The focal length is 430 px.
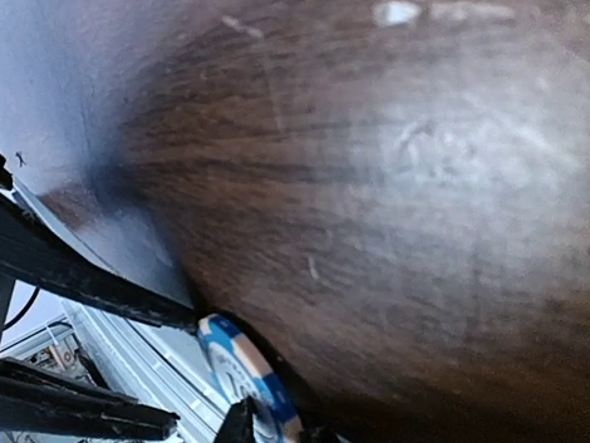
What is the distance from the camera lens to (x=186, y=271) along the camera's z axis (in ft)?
0.32

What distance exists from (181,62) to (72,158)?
0.11m

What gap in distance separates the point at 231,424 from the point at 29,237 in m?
0.06

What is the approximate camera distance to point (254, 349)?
0.265ft

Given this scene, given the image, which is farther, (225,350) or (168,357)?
(168,357)

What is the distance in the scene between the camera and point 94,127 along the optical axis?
108 mm

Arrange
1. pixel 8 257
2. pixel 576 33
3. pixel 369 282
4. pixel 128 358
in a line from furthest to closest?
1. pixel 128 358
2. pixel 8 257
3. pixel 369 282
4. pixel 576 33

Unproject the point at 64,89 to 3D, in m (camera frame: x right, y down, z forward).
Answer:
(-0.074, -0.042, 0.118)

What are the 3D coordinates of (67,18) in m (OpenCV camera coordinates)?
(-0.060, -0.053, 0.092)

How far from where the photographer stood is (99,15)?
0.249 feet

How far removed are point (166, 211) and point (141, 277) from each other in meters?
0.06

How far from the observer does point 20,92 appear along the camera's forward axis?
0.19 metres

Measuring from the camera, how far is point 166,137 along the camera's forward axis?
7.5cm

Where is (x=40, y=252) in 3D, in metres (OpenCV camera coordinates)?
(-0.055, 0.008, 0.081)

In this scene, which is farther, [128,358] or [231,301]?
[128,358]

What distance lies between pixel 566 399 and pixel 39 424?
9.6 cm

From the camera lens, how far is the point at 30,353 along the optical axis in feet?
2.31

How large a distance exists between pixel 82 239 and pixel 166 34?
0.17m

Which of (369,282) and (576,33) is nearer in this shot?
(576,33)

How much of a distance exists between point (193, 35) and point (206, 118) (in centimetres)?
1.3

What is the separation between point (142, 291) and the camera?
0.09m

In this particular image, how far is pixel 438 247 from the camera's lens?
0.04 meters

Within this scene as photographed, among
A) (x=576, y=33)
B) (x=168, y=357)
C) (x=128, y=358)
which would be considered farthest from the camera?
(x=128, y=358)
